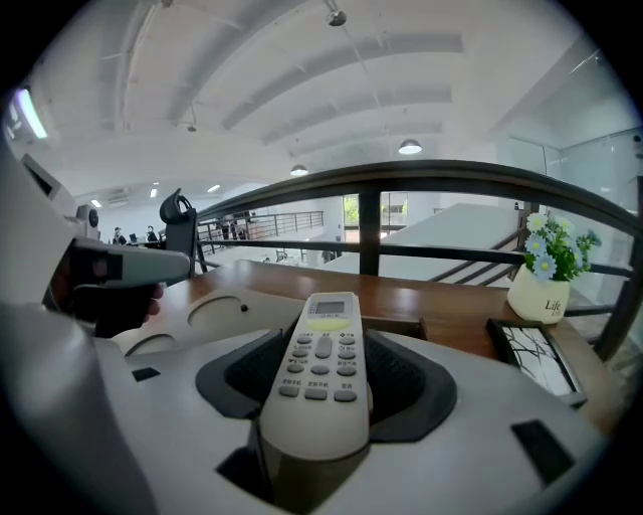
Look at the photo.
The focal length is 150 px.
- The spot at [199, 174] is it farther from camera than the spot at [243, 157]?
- No
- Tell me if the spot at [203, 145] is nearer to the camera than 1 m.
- No
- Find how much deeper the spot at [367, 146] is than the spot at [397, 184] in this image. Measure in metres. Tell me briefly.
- Roughly 4.17 m farther from the camera.
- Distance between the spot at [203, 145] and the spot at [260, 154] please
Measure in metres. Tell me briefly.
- approx 1.89 m
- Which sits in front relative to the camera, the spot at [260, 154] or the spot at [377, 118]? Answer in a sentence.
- The spot at [377, 118] is the nearer one.
